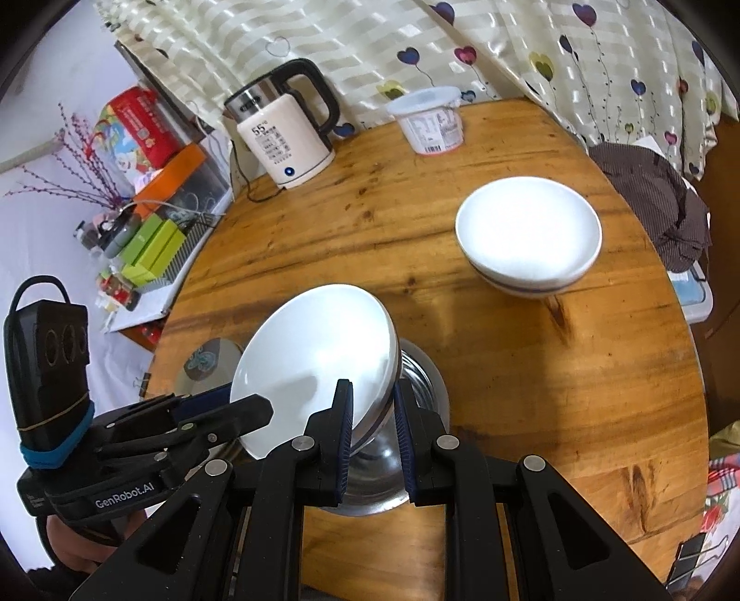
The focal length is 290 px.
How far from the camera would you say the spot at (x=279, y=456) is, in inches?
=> 2.8 in
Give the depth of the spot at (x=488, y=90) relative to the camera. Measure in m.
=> 0.458 m
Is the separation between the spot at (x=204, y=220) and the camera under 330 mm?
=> no
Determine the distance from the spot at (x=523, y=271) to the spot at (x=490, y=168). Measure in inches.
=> 7.7 in
